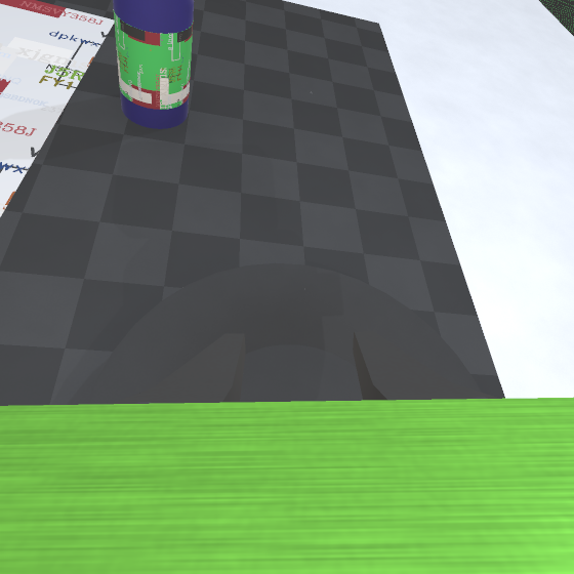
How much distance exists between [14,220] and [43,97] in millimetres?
108

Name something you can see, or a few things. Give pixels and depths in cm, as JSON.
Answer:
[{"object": "bottle", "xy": [154, 59], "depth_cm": 26.0}]

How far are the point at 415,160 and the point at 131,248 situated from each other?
228mm

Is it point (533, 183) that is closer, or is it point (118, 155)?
point (118, 155)

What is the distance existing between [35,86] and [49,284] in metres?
0.16

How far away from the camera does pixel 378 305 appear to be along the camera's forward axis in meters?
0.23

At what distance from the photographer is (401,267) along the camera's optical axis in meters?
0.28

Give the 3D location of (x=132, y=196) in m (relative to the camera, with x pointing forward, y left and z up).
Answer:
(0.259, 0.090, 0.053)

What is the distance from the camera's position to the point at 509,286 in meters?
0.29

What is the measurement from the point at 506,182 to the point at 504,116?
0.355 feet

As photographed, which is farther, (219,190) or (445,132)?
(445,132)

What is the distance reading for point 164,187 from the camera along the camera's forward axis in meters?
0.27

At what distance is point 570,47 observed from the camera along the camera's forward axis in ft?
1.90

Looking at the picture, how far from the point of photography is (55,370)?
0.19 m

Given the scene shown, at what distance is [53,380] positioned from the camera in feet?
0.62

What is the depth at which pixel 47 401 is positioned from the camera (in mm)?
184

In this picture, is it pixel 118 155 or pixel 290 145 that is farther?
pixel 290 145

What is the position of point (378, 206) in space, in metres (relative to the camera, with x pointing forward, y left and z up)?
(0.304, -0.063, 0.055)
